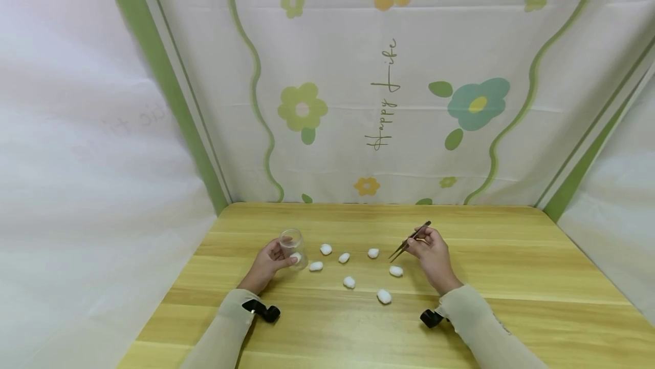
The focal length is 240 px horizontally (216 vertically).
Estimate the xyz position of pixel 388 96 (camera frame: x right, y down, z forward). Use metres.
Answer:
(0.143, -0.231, 0.560)

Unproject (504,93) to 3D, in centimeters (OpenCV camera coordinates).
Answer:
(39.5, -22.7, 53.1)

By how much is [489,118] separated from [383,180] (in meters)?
0.31

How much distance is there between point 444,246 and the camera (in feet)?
1.61

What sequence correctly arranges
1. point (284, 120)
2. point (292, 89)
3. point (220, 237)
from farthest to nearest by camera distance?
point (220, 237), point (284, 120), point (292, 89)

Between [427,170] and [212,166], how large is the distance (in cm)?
65.7

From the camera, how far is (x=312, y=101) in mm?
585

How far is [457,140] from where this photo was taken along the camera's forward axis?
2.015ft

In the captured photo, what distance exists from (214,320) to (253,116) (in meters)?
0.52

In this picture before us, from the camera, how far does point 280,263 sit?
53.6 centimetres

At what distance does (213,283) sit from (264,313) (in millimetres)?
180

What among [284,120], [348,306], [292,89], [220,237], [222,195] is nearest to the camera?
[348,306]

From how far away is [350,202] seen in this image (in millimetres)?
794

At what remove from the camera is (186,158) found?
2.049 feet

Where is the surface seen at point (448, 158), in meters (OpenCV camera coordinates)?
(0.331, -0.080, 0.655)

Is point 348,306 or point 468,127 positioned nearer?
point 348,306

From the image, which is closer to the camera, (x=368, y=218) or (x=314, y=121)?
(x=314, y=121)

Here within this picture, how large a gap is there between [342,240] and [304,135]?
0.34 m

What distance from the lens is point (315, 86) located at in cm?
56.0

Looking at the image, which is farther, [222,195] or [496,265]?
[222,195]

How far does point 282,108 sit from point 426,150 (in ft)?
1.31

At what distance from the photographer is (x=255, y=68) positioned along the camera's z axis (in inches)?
21.71

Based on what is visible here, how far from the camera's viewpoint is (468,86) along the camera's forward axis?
1.723 feet
